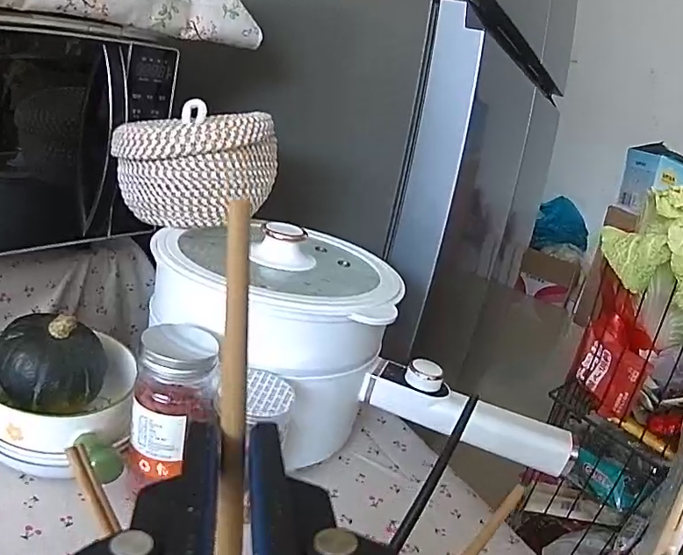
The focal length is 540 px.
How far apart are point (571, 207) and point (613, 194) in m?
0.269

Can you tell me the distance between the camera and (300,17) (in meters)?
0.716

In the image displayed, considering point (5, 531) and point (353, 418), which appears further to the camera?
point (353, 418)

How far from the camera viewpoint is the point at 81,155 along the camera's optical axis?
0.545 m

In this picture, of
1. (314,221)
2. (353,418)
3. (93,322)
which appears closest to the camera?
(353,418)

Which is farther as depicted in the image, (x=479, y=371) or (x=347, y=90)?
(x=479, y=371)

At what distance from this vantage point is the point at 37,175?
0.502 m

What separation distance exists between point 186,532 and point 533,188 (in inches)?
49.87

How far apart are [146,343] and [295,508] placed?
29.2cm

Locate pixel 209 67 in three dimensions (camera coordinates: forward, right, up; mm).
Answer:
(810, -202, 343)

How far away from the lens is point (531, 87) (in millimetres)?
921

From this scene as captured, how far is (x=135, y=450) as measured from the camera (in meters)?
0.371

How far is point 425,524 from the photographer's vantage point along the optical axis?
45.5 centimetres

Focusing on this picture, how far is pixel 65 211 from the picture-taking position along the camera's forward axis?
1.812 feet

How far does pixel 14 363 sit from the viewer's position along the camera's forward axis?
0.366 meters

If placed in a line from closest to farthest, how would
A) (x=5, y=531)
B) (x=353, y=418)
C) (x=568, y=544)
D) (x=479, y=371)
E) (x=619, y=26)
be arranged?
(x=5, y=531) → (x=353, y=418) → (x=568, y=544) → (x=479, y=371) → (x=619, y=26)

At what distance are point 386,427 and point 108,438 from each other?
320 millimetres

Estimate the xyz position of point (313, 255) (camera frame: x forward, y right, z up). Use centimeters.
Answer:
(52.3, -2.7, 2.1)

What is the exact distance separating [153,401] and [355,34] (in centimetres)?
55.1

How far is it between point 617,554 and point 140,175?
64.6 centimetres

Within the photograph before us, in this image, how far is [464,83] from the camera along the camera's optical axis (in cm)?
62.6

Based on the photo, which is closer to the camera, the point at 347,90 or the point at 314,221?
the point at 347,90

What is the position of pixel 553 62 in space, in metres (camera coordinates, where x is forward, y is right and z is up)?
(1.038, 0.473, 0.455)
